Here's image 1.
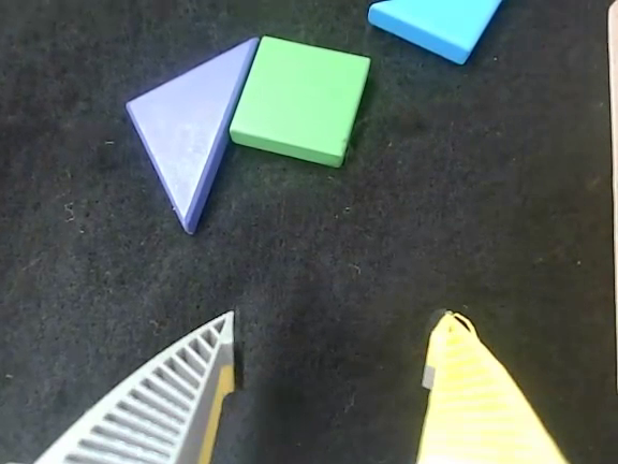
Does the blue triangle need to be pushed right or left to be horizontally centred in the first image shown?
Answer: right
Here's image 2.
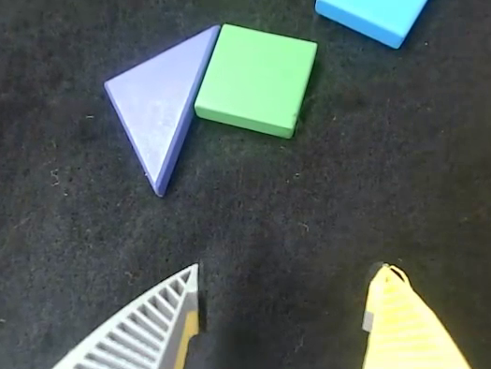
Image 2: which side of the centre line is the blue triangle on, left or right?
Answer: left
